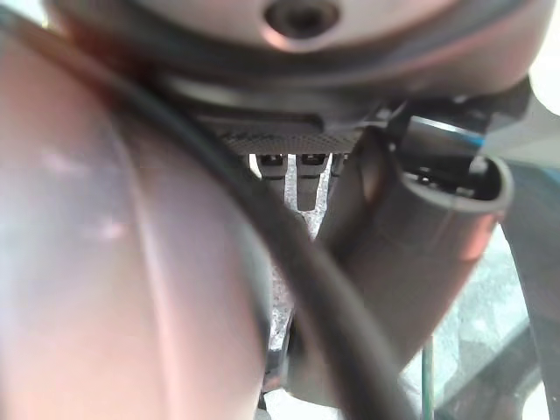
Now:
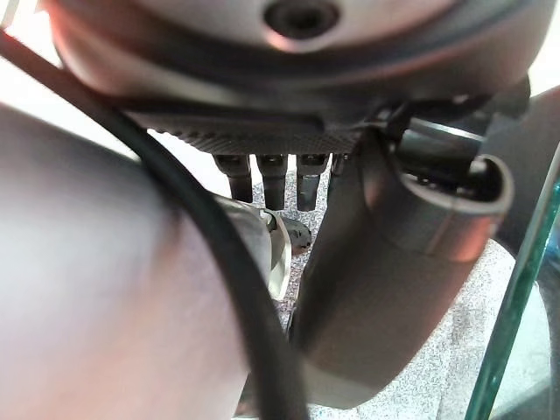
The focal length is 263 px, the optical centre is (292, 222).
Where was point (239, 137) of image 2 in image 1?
on the gripper
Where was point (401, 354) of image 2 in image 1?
on the gripper
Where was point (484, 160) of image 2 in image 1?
on the gripper
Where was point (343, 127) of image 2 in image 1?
on the gripper
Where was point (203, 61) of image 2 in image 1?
on the gripper
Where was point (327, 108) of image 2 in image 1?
on the gripper
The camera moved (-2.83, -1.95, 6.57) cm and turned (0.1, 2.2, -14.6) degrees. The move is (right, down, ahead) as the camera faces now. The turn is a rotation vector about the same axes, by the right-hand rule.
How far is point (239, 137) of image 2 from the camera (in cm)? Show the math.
Same point in image 1: it moves with the camera, so can't triangulate
Depth ≈ 7.1 cm
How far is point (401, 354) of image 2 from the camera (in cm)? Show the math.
Same point in image 1: it moves with the camera, so can't triangulate
Depth ≈ 7.2 cm
